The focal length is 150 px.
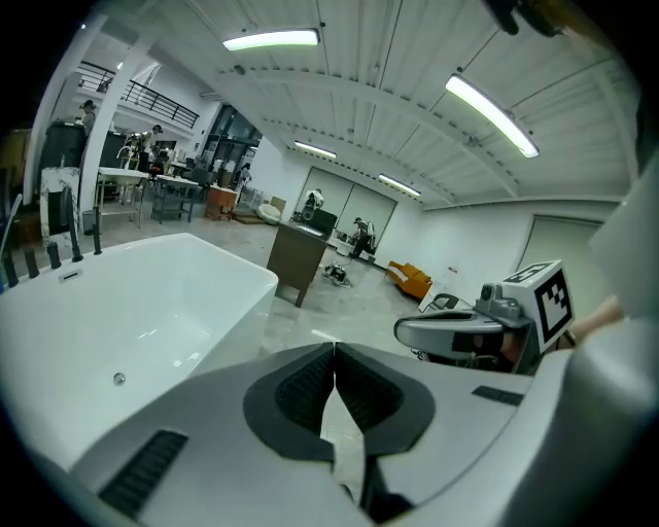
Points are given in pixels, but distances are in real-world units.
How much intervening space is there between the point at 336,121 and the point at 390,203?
2845 millimetres

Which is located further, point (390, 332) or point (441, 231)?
point (441, 231)

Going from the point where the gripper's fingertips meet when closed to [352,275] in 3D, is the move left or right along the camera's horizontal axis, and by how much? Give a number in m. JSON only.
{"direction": "right", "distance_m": 0.483}

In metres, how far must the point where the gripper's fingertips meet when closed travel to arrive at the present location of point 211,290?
0.871

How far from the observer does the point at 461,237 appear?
9.811 ft

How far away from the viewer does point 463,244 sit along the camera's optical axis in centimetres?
287.1

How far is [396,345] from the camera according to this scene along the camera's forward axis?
65.07 inches

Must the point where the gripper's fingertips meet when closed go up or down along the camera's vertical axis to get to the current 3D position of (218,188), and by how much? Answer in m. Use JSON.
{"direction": "up", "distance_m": 1.815}

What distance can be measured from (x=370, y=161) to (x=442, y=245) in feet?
9.623

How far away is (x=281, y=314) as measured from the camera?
55.65 inches

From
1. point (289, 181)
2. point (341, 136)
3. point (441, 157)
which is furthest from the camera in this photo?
point (289, 181)

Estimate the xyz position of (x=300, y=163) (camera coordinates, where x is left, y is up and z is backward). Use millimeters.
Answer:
(983, 3185, -4302)

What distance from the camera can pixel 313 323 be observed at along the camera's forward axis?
1.481 m

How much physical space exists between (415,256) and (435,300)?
7.502 feet

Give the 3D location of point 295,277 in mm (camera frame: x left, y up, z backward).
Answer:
(369, -125, -1537)

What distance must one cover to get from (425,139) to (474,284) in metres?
2.746

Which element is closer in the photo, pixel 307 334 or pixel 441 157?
pixel 307 334

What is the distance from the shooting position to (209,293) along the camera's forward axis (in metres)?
0.704

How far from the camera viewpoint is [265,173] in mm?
4425

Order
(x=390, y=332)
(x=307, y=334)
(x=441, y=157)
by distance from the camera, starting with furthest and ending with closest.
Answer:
(x=441, y=157) → (x=390, y=332) → (x=307, y=334)

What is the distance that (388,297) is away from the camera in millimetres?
3112

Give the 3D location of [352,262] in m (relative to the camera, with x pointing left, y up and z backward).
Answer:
(-0.665, 0.064, -4.904)

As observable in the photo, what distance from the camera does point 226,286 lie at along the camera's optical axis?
2.285ft

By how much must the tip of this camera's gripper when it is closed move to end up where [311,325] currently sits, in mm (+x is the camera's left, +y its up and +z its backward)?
(203, -534, -1327)

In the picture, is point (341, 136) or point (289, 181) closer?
point (341, 136)

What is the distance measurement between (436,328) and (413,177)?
437.6cm

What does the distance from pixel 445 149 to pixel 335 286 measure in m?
3.085
